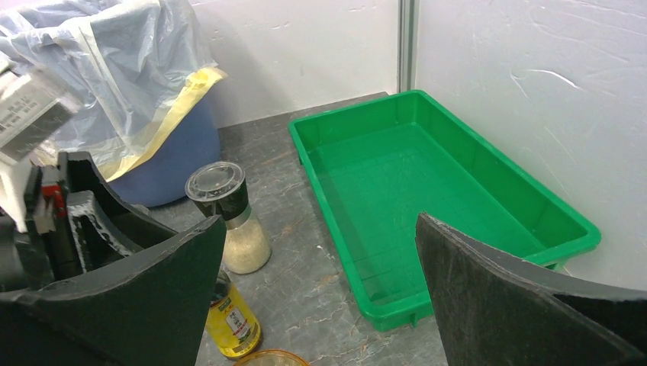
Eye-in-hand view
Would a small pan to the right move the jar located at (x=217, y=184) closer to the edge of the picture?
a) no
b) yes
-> b
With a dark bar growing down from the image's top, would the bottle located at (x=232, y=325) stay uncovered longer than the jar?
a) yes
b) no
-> a
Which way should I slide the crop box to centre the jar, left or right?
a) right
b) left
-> b
